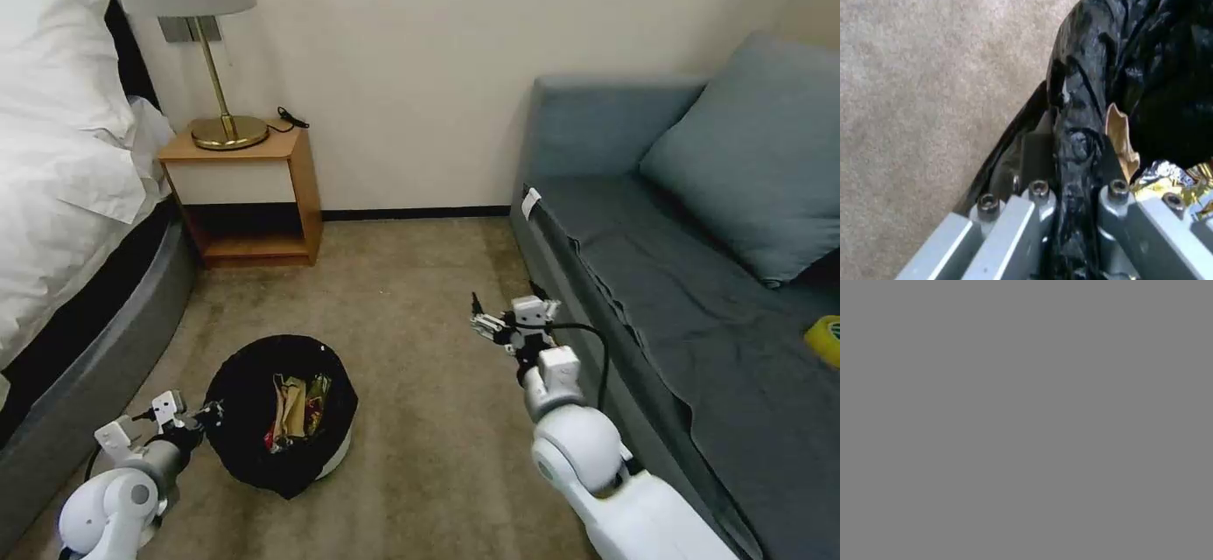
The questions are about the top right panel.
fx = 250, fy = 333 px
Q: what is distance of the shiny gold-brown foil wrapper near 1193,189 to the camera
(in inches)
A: approximately 7.9 in
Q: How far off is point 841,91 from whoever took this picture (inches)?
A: approximately 12.7 in
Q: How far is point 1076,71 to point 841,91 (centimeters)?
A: approximately 32.7 cm
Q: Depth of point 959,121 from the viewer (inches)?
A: approximately 14.9 in
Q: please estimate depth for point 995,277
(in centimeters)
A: approximately 6.3 cm
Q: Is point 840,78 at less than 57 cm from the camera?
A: yes
